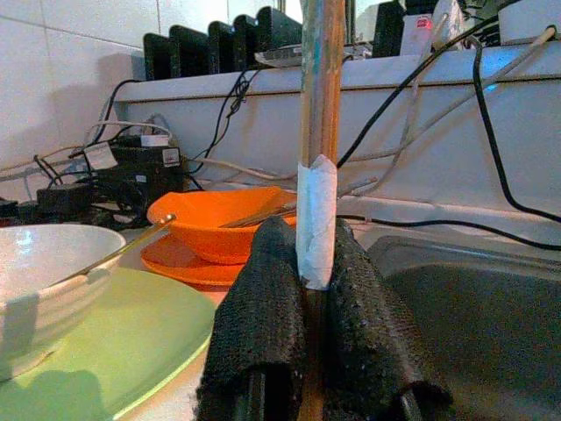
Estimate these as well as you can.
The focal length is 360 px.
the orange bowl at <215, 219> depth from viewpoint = 44.1 centimetres
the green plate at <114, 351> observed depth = 22.7 centimetres
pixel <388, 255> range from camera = 40.2 centimetres
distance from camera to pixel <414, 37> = 48.8 centimetres
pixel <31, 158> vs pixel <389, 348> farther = Pixel <31, 158>
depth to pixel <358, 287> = 6.6 centimetres
